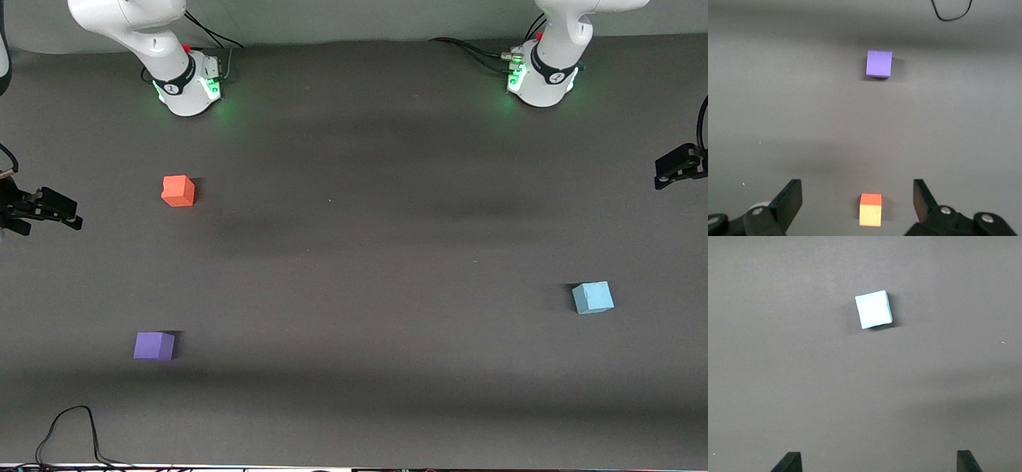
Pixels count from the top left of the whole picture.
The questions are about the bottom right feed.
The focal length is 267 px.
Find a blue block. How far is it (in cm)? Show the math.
Pixel: (874, 310)
Endpoints: (870, 293), (877, 326)
Span in pixels = sqrt((877 - 870)^2 + (326 - 293)^2) = 34 px
Physical span: about 6.5 cm
Distance = focal length * physical span / span in pixels = 267 * 6.5 / 34 = 51.0 cm
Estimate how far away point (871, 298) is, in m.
0.50
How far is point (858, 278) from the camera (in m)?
0.55
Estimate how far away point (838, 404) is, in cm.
60.2
